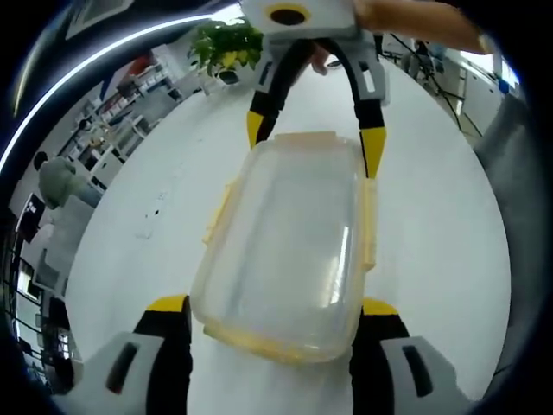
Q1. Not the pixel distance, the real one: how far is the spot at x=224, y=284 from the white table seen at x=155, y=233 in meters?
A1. approximately 0.234 m

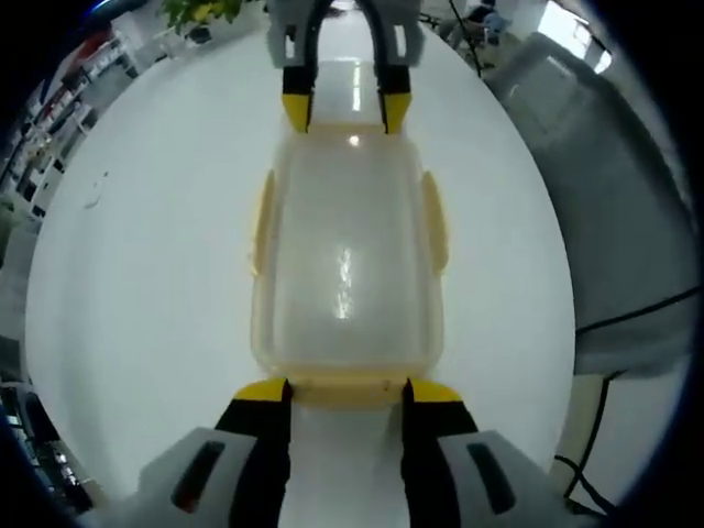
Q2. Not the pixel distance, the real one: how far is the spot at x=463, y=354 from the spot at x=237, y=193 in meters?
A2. approximately 0.195 m

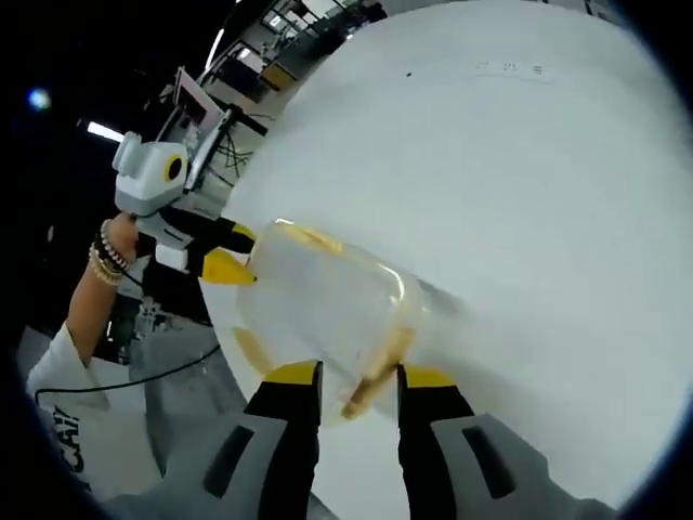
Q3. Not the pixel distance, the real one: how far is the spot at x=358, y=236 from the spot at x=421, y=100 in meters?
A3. approximately 0.212 m

